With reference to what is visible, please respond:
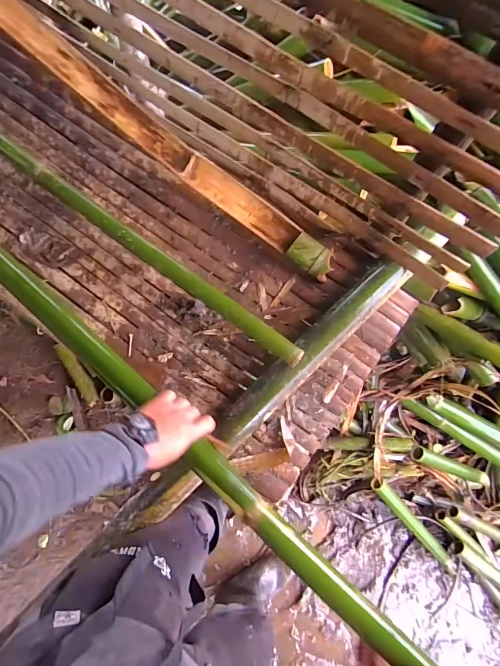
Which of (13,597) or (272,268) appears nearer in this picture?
(272,268)

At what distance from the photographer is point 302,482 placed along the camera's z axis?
119.9cm

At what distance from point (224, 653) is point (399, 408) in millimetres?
846

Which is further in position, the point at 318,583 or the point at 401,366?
the point at 401,366

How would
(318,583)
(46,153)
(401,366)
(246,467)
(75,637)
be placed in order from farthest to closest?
(401,366)
(46,153)
(246,467)
(318,583)
(75,637)

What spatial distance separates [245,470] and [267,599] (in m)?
0.733

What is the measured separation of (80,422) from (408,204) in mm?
1138

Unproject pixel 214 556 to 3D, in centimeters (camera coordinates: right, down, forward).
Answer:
(-11.4, 72.3, 120.9)

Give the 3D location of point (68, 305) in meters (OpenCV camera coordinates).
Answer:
(-0.351, -0.053, 0.724)

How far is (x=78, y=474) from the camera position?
15.57 inches

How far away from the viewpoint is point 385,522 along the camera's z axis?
1.205 metres

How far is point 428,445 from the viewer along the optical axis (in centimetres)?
117.4

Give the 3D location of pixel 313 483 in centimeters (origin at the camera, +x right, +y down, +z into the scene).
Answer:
(20.1, 47.5, 117.8)

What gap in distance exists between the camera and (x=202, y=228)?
749 millimetres

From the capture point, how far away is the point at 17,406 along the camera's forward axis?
3.998ft

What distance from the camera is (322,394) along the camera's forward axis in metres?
0.710

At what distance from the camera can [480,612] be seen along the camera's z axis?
1.193 metres

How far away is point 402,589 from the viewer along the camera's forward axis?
1194mm

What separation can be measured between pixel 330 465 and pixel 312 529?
26.4 centimetres

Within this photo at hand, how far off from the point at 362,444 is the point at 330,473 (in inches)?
5.67

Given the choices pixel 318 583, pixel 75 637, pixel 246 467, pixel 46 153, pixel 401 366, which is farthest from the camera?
pixel 401 366

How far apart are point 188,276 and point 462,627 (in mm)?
1409

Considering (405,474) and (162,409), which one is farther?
(405,474)
